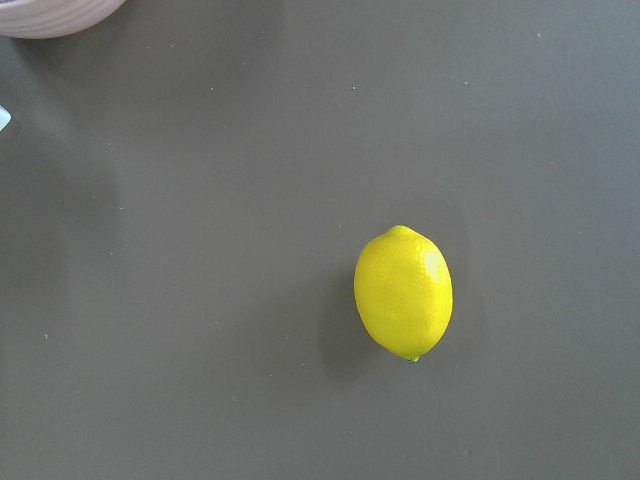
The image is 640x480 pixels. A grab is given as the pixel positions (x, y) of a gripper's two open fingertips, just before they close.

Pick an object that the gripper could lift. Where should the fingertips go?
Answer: [[353, 247], [447, 337]]

